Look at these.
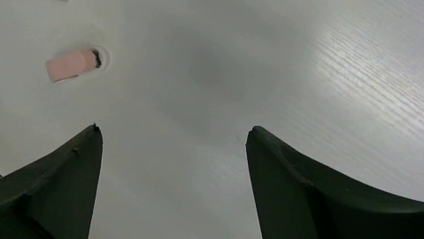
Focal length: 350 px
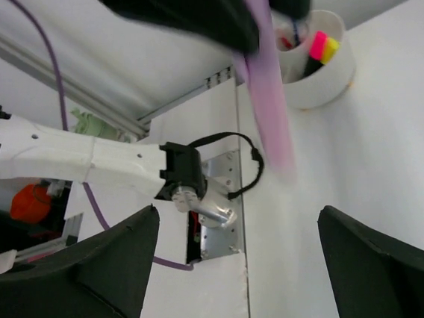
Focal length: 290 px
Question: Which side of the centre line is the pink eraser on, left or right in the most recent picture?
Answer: Right

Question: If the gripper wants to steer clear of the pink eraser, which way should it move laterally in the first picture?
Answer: Right

